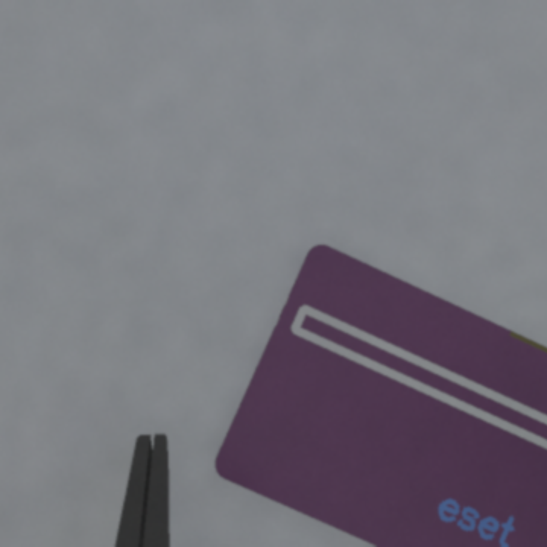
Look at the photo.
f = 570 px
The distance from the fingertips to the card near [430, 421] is 0.06 m.
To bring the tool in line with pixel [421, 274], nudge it right.
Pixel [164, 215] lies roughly 0.05 m from the fingertips.
